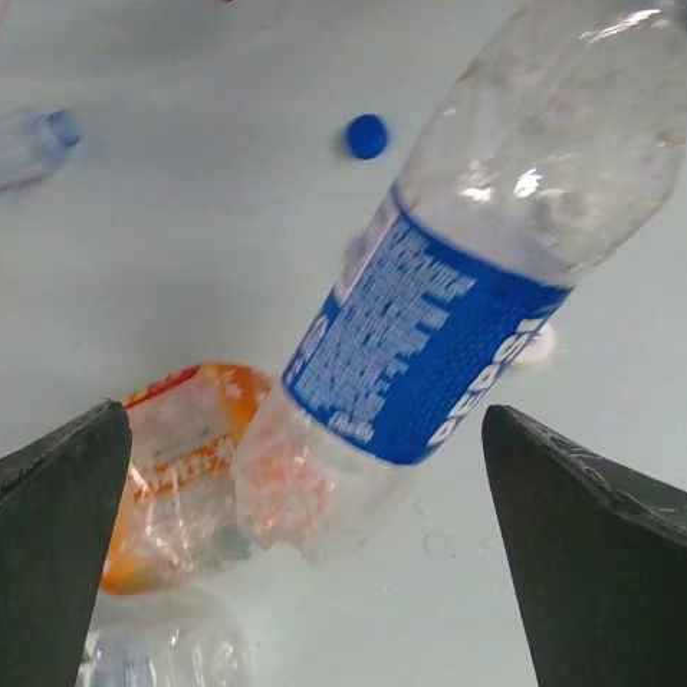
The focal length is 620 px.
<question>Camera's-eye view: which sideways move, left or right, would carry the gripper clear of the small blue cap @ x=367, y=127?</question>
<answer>left</answer>
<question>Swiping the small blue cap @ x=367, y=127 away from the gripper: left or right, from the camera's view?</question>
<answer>right</answer>
